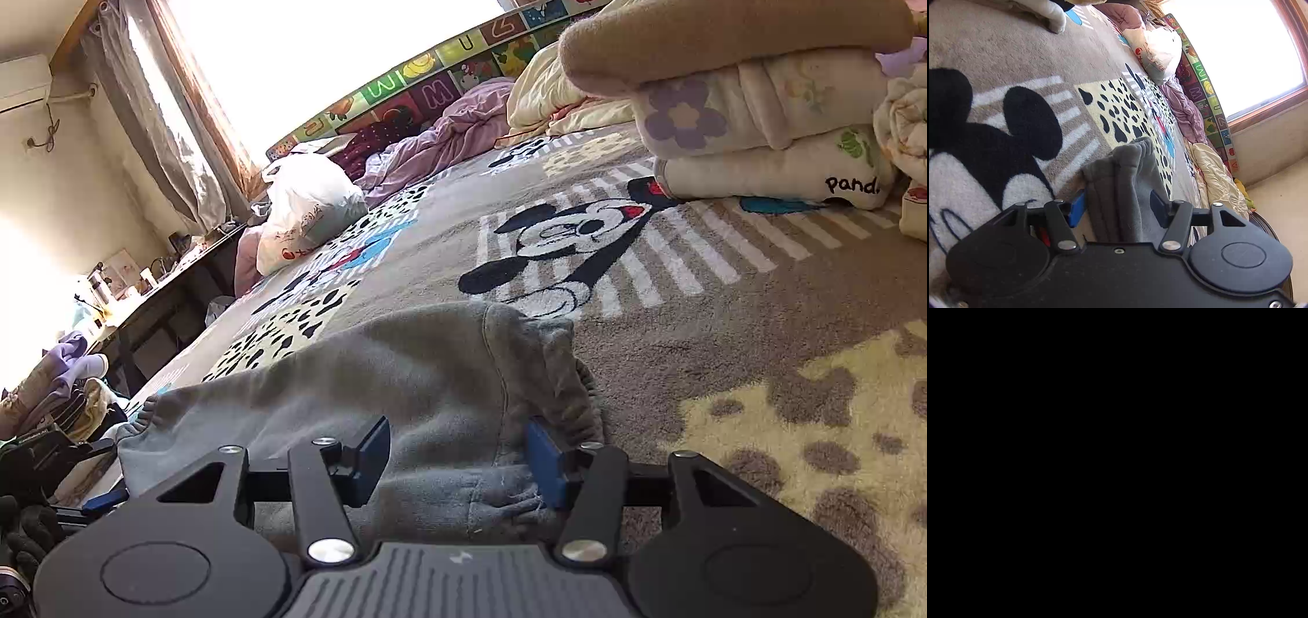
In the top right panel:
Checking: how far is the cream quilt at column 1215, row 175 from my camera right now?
95.1 cm
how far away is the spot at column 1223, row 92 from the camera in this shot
145.3 cm
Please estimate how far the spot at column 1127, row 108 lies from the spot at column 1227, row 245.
36.1 cm
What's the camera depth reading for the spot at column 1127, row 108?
38.7 cm
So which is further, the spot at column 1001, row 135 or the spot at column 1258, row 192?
the spot at column 1258, row 192
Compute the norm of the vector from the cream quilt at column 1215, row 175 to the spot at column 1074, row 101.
99.9 cm
